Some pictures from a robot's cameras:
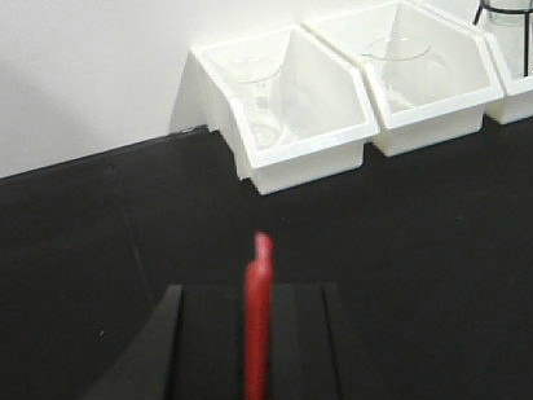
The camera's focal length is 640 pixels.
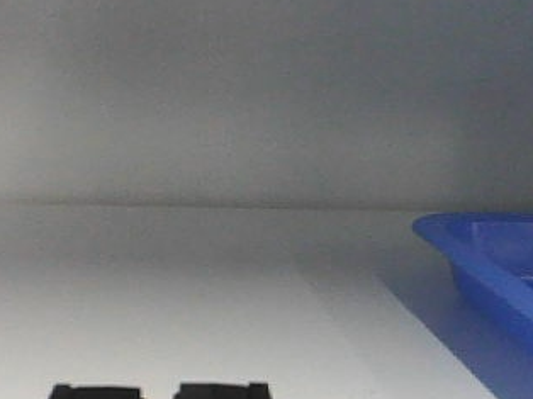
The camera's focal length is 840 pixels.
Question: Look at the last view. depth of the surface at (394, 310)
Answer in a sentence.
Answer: It's about 371 mm away.

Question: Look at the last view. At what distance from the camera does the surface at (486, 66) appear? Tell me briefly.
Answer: Roughly 556 mm.

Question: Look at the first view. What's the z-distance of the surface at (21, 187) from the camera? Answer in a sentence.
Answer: That's 800 mm.

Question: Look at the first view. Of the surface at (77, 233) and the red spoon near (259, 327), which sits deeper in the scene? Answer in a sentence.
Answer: The surface at (77, 233) is farther.

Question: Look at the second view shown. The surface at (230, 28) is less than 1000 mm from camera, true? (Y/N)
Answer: Y.

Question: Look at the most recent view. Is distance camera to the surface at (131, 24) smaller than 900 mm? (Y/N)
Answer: Y.

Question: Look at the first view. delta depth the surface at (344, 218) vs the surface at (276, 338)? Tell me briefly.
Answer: 580 mm more distance.

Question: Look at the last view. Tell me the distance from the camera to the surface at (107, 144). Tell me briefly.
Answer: 529 mm, roughly.

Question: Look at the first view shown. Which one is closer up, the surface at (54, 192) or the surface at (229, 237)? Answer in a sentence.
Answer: The surface at (229, 237) is in front.

